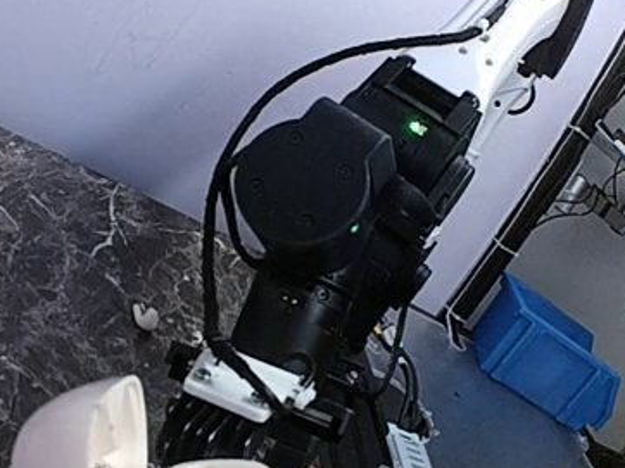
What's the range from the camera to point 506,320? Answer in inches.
Somewhere near 32.4 inches.

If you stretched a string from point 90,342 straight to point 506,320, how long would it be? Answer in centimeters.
Straight line: 61.1 centimeters.

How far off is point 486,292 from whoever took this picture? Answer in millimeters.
Looks like 887 millimeters.

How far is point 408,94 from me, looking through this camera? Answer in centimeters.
33.6 centimeters, roughly.

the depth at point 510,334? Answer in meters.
Around 0.797 meters.

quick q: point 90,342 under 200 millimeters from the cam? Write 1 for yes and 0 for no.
0

